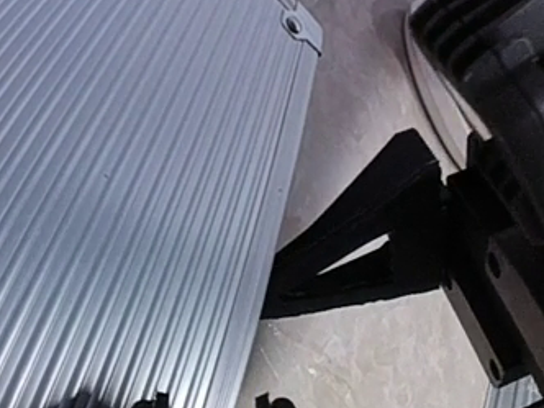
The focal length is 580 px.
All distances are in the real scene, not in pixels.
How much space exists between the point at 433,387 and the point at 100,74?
10.55 inches

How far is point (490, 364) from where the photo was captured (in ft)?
0.596

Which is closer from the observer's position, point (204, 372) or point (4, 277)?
point (4, 277)

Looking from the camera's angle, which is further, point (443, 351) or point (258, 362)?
point (443, 351)

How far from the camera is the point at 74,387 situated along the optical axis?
3.60 inches

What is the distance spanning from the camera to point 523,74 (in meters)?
0.082

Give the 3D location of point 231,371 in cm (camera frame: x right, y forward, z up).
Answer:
(-0.8, 12.0, -3.6)

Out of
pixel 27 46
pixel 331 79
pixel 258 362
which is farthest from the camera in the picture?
pixel 331 79

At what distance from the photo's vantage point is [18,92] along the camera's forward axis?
99 mm

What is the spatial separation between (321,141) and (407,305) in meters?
0.103

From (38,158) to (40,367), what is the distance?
38 mm

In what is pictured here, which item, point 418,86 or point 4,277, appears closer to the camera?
point 4,277

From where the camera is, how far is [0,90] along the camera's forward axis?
9.6 cm

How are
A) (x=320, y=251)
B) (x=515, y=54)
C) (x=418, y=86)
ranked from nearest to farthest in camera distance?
(x=515, y=54), (x=320, y=251), (x=418, y=86)

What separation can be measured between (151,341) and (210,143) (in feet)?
0.167

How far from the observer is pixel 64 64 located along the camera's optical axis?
109 mm

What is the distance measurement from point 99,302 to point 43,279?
0.038 ft

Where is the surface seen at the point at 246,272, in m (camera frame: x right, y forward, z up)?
(-0.006, 0.133, -0.016)

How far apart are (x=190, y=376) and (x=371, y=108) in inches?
10.62

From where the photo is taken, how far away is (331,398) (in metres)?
0.243

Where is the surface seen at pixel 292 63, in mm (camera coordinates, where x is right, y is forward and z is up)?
(7, 178, 44)

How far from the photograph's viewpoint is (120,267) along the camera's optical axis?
4.18 inches

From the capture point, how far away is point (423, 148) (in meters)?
0.175
